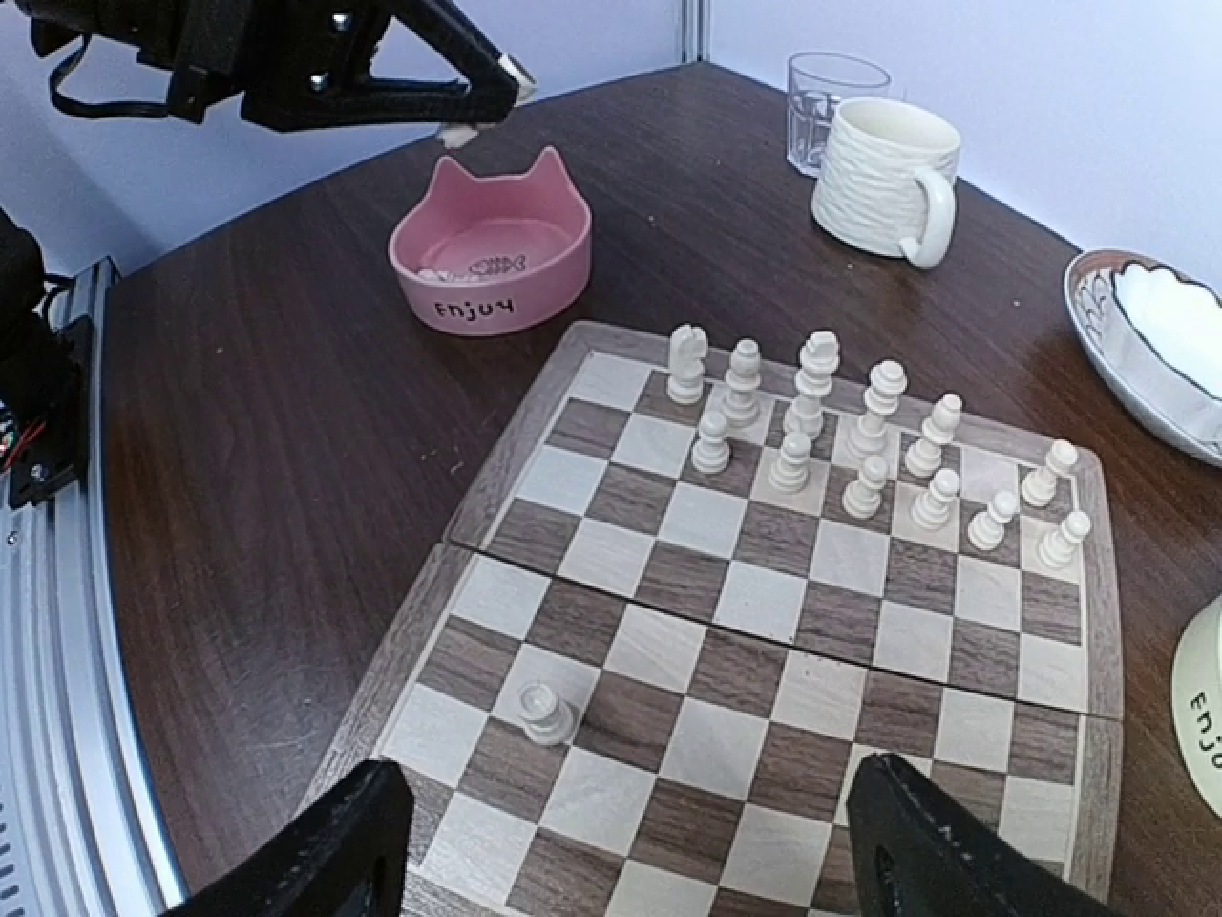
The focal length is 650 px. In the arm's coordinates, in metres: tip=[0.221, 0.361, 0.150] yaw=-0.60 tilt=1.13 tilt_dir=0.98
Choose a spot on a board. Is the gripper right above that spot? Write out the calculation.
Board: pixel (739, 639)
Where the gripper would land: (644, 860)
Offset right in the picture ≈ 0.036 m
Offset up in the picture ≈ 0.077 m
Picture right, in the arm's axes = (cos(yaw), sin(yaw)) = (cos(-0.60), sin(-0.60)) = (0.825, -0.565)
Picture up, in the arm's axes = (-sin(yaw), cos(yaw)) = (0.565, 0.825)
Move = offset right × picture right + offset up × picture up = 0.036 × (0.825, -0.565) + 0.077 × (0.565, 0.825) = (0.073, 0.043) m
New position = tip + move = (0.221, 0.361) + (0.073, 0.043) = (0.294, 0.404) m
Length of the move = √(0.073² + 0.043²) = 0.085 m
Lined up (within 0.02 m)? 0.085 ≥ 0.02, so no
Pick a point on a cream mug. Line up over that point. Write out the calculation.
Cream mug: pixel (884, 190)
Where the gripper would land: (644, 860)
Offset right in the picture ≈ 0.169 m
Offset up in the picture ≈ 0.352 m
Picture right, in the arm's axes = (cos(yaw), sin(yaw)) = (cos(-0.60), sin(-0.60)) = (0.825, -0.565)
Picture up, in the arm's axes = (-sin(yaw), cos(yaw)) = (0.565, 0.825)
Move = offset right × picture right + offset up × picture up = 0.169 × (0.825, -0.565) + 0.352 × (0.565, 0.825) = (0.338, 0.195) m
New position = tip + move = (0.221, 0.361) + (0.338, 0.195) = (0.559, 0.556) m
Length of the move = √(0.338² + 0.195²) = 0.390 m
Already lined up (within 0.02 m)? 0.390 ≥ 0.02, so no
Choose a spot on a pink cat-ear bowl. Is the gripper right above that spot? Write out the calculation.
Pink cat-ear bowl: pixel (489, 256)
Where the gripper would land: (644, 860)
Offset right in the picture ≈ -0.091 m
Offset up in the picture ≈ 0.344 m
Picture right, in the arm's axes = (cos(yaw), sin(yaw)) = (cos(-0.60), sin(-0.60)) = (0.825, -0.565)
Picture up, in the arm's axes = (-sin(yaw), cos(yaw)) = (0.565, 0.825)
Move = offset right × picture right + offset up × picture up = -0.091 × (0.825, -0.565) + 0.344 × (0.565, 0.825) = (0.119, 0.335) m
New position = tip + move = (0.221, 0.361) + (0.119, 0.335) = (0.340, 0.696) m
Length of the move = √(0.119² + 0.335²) = 0.356 m
Lined up (within 0.02 m)? 0.356 ≥ 0.02, so no
